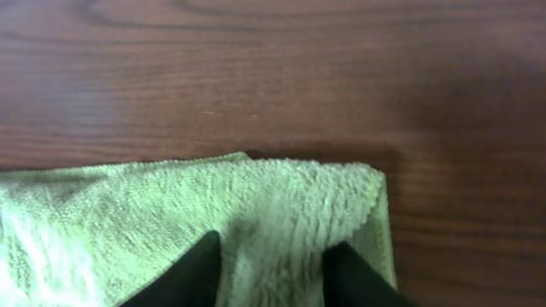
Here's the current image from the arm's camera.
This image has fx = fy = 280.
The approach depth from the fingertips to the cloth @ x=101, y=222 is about 0.033 m.
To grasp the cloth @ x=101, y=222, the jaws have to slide left.
